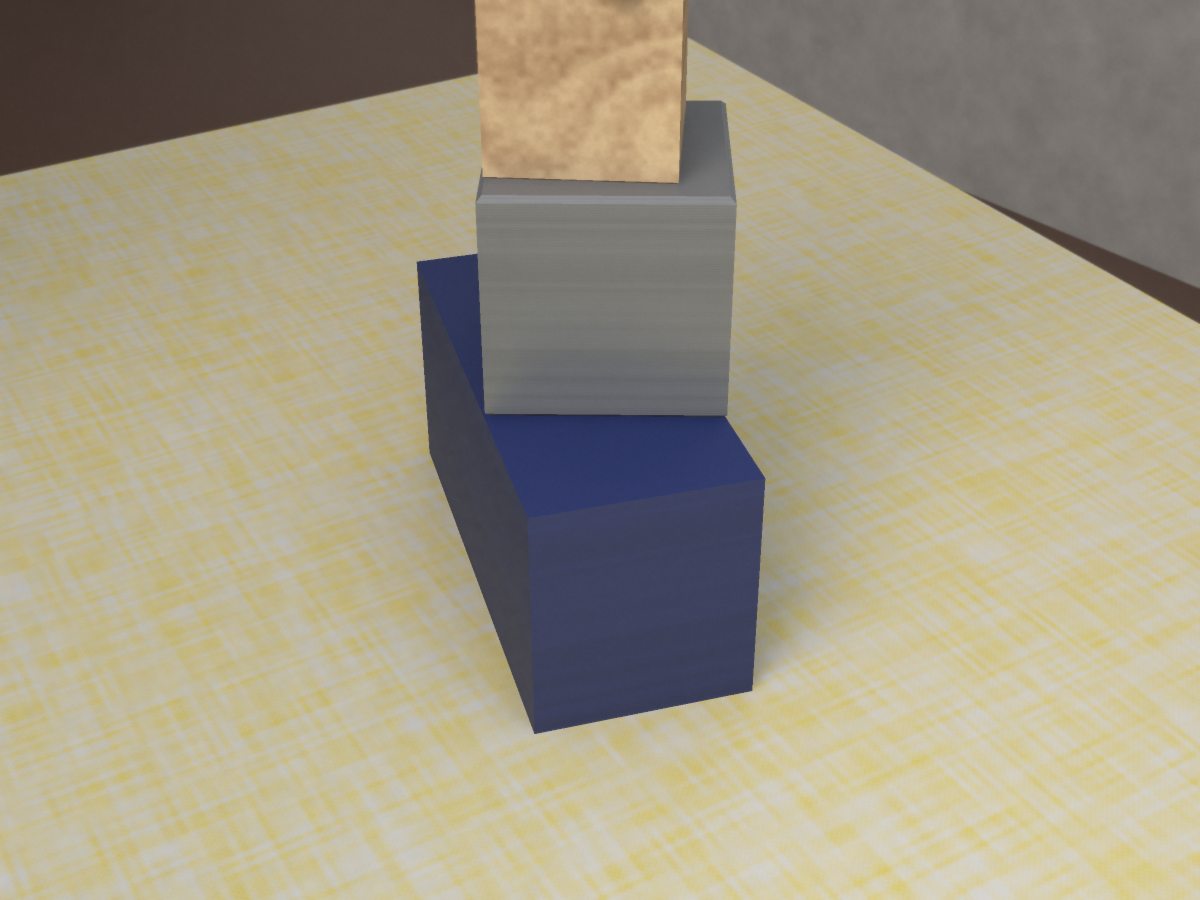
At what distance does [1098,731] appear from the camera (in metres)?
0.35

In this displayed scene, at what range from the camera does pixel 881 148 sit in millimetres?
585

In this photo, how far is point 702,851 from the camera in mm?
321

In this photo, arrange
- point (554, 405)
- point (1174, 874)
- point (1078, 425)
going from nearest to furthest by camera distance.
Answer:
point (1174, 874) < point (554, 405) < point (1078, 425)

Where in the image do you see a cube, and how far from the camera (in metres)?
(611, 287), 0.329 metres

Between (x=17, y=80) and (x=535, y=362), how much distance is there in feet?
9.52

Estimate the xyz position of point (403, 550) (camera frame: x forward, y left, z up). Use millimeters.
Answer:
(398, 45, -23)

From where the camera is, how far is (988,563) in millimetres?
393

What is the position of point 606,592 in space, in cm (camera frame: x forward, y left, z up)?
(33.2, -0.1, -2.7)

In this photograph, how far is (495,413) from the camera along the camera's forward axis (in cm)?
34.5

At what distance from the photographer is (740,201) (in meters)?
0.55

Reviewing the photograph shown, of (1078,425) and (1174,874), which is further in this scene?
(1078,425)

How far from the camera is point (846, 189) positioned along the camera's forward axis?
559 mm

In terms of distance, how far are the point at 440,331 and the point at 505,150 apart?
70 millimetres

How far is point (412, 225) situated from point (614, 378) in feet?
0.70

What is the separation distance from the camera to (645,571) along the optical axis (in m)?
0.33

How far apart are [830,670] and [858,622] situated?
0.02 meters

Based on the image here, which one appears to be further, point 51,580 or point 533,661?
point 51,580
